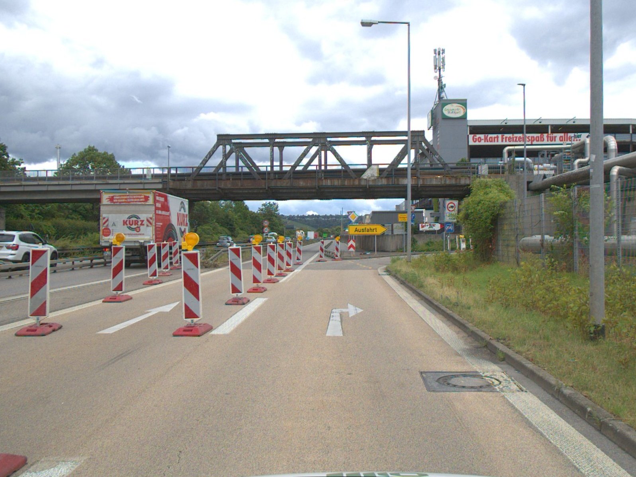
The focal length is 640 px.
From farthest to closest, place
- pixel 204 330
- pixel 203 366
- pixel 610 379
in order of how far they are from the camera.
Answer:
pixel 204 330 → pixel 203 366 → pixel 610 379

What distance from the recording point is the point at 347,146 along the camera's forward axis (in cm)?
7109

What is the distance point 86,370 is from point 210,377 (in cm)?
156

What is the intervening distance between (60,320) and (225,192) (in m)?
55.7

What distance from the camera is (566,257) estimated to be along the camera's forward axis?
19.2 metres

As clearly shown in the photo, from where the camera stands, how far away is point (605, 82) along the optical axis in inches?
333

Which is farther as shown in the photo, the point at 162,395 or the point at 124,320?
the point at 124,320

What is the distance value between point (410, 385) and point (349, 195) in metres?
59.0

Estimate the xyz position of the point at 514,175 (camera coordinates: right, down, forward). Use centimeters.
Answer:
(1898, -578, 6126)

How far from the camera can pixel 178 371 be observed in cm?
749

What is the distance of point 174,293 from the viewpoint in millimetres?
17745

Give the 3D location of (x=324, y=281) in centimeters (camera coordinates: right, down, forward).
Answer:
(24, 145, 2275)

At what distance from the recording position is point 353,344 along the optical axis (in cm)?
938

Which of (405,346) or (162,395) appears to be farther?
(405,346)

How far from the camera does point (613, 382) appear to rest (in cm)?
600

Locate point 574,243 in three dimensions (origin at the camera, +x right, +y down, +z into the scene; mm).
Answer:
(7570, 126, 18647)

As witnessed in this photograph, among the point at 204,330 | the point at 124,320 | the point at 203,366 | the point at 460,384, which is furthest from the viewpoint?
the point at 124,320

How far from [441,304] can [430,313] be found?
2.53 ft

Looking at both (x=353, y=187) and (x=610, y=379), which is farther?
(x=353, y=187)

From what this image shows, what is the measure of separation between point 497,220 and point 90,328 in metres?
19.4

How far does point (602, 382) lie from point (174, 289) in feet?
48.1

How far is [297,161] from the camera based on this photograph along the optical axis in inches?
2606

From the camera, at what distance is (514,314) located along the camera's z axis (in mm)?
11156
